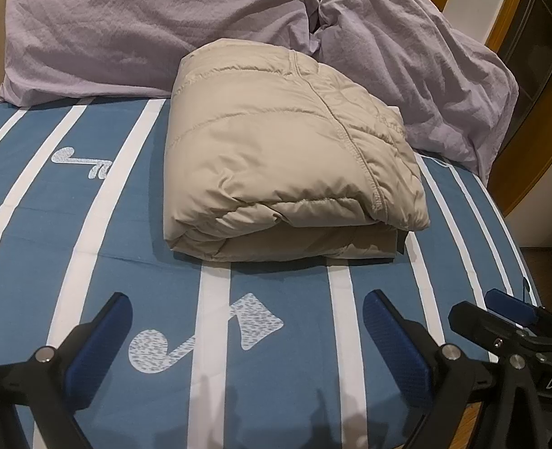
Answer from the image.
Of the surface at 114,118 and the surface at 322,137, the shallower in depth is the surface at 322,137.
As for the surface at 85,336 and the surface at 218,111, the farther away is the surface at 218,111.
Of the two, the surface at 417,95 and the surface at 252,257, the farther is the surface at 417,95.
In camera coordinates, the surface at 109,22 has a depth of 29.0 centimeters.
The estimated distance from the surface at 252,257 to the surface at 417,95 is 45.3 centimeters.
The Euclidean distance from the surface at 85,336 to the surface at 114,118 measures 39.4 centimeters.
